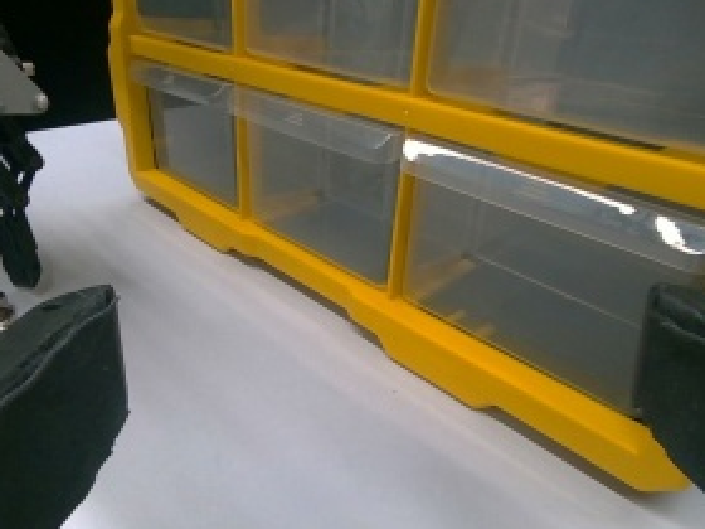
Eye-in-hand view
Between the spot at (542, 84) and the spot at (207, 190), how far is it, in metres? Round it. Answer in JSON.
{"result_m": 0.24}

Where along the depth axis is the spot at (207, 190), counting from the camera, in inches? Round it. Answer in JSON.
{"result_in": 14}

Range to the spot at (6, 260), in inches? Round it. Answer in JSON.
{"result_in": 11}

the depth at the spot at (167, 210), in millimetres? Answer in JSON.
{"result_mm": 405}

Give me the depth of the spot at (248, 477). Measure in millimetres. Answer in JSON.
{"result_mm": 201}

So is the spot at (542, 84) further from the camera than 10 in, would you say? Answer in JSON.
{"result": false}

